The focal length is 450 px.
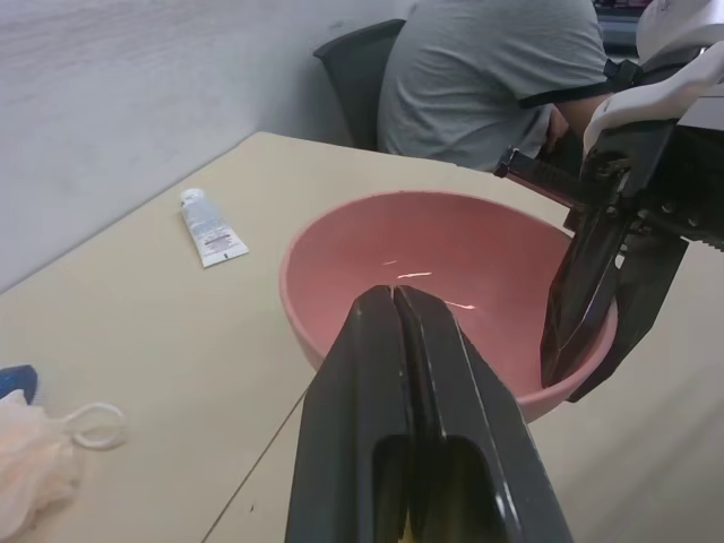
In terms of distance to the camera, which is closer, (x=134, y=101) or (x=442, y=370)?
(x=442, y=370)

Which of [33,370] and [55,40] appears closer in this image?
[33,370]

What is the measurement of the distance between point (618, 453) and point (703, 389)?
0.112 meters

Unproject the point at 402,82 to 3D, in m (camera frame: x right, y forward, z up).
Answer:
(0.095, 0.968, 0.418)

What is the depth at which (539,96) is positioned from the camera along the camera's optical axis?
84.2 cm

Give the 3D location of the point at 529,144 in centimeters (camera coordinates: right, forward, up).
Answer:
(38.3, 98.9, 28.9)

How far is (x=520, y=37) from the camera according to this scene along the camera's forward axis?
821 millimetres

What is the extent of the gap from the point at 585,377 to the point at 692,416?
12.10 inches

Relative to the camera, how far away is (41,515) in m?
0.317

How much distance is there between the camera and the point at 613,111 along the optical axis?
0.180 m

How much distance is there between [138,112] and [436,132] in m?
0.570

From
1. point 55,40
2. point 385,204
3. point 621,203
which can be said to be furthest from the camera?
point 55,40

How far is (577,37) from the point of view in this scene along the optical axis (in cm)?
79.5

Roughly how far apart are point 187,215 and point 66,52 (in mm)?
239

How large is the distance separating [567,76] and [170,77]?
69.1 cm

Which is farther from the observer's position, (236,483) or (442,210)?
(236,483)

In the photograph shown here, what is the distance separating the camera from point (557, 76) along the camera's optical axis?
0.814m

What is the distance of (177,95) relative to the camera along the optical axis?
0.693 metres

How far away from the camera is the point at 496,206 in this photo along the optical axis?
0.234m

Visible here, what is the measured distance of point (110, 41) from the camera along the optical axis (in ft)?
1.910

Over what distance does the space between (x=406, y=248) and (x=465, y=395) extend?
176 mm

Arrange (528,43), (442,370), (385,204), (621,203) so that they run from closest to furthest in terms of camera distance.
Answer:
(442,370) → (621,203) → (385,204) → (528,43)

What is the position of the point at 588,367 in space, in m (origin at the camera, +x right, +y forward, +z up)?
(0.074, 0.142, -0.031)
